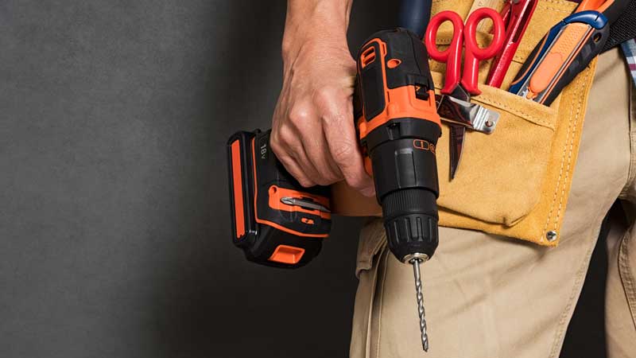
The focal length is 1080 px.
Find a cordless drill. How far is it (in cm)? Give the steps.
Pixel: (387, 159)
Edges: (249, 259), (432, 92)
Size in the image = sqrt((432 - 249)^2 + (259 - 92)^2) = 248 px
Real size: about 17.9 cm
Depth = focal length * real size / size in the image = 1080 * 17.9 / 248 = 78.0 cm
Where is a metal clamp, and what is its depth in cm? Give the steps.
Pixel: (467, 114)
Edges: (435, 100), (496, 125)
Size in the image = sqrt((496 - 435)^2 + (125 - 100)^2) = 66 px
Real size: about 5.0 cm
Depth = focal length * real size / size in the image = 1080 * 5.0 / 66 = 81.8 cm
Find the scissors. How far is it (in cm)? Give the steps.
Pixel: (469, 63)
Edges: (451, 179), (472, 12)
Size in the image = sqrt((472 - 451)^2 + (179 - 12)^2) = 168 px
Real size: about 12.7 cm
Depth = focal length * real size / size in the image = 1080 * 12.7 / 168 = 81.6 cm
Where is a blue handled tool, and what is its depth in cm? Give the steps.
Pixel: (561, 56)
Edges: (522, 95), (603, 14)
Size in the image = sqrt((603 - 522)^2 + (95 - 14)^2) = 115 px
Real size: about 8.6 cm
Depth = focal length * real size / size in the image = 1080 * 8.6 / 115 = 80.8 cm
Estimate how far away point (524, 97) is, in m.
0.815
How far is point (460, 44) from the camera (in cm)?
81.8
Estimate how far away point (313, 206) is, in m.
0.913
